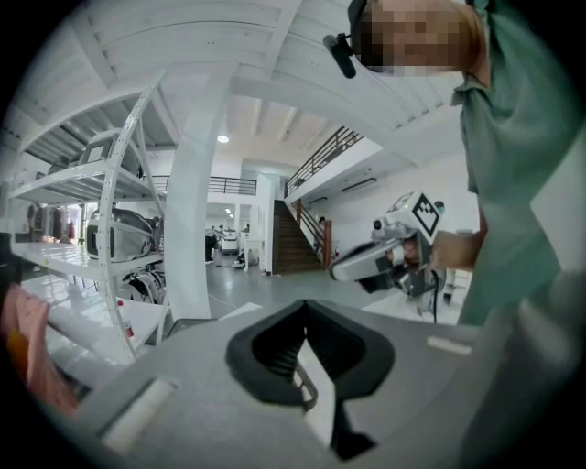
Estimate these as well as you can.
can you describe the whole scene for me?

it's a fisheye view of a bright, white-walled workshop with a high ceiling, with black gripper jaws in the foreground. a person in a green top stands on the right near a handheld device with a black and white marker on it. there are metal shelves holding equipment on the left, and an upper level with railings at the back.

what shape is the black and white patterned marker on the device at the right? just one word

square

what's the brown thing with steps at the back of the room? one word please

stairs

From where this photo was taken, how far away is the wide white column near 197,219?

Approximately 0.78 m

